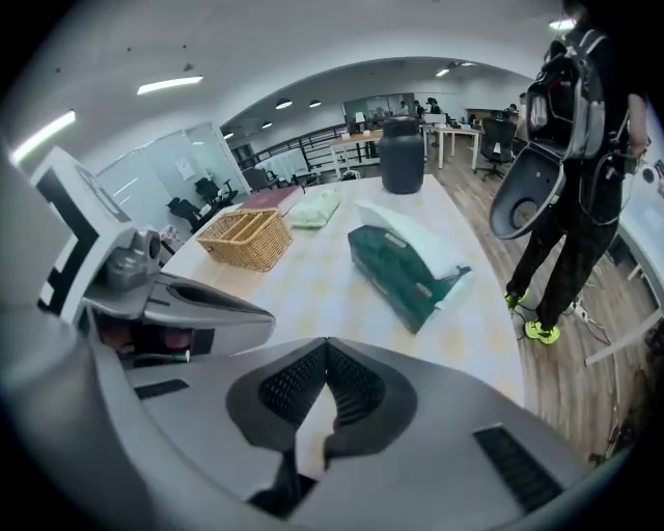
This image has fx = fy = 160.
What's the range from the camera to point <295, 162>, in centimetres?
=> 257.3 centimetres
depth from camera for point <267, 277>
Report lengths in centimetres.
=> 33.1 centimetres
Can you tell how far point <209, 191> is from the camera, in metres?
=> 2.481 metres
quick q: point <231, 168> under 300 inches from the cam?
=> Yes
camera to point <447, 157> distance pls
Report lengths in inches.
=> 100.3 inches
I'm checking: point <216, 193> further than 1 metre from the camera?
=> Yes
